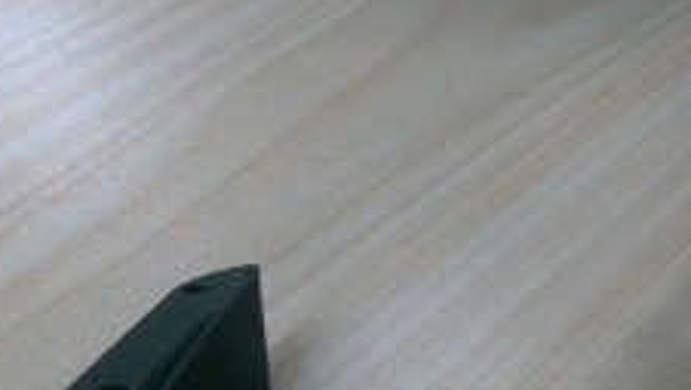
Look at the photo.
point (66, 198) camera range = 13.4 cm.
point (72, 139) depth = 14.3 cm.
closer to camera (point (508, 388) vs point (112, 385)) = Point (112, 385).
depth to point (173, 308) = 8.0 cm.
